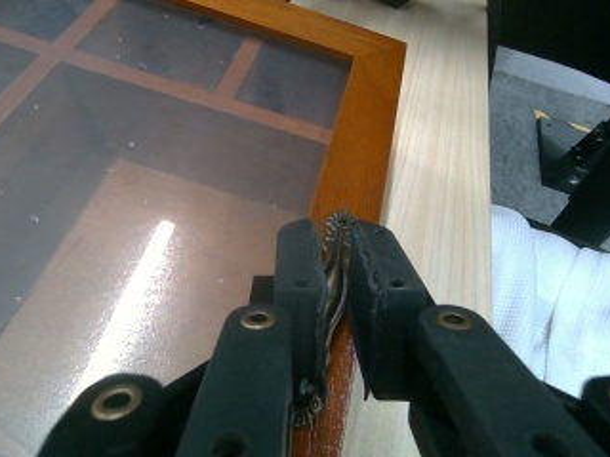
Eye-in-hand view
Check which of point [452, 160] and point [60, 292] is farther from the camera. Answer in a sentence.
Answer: Given point [452, 160] and point [60, 292], the farther one from the lens is point [452, 160].
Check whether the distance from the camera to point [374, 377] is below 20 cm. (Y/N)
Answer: Y
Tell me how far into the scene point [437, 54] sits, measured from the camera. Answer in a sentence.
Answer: Point [437, 54] sits 30.2 cm from the camera.
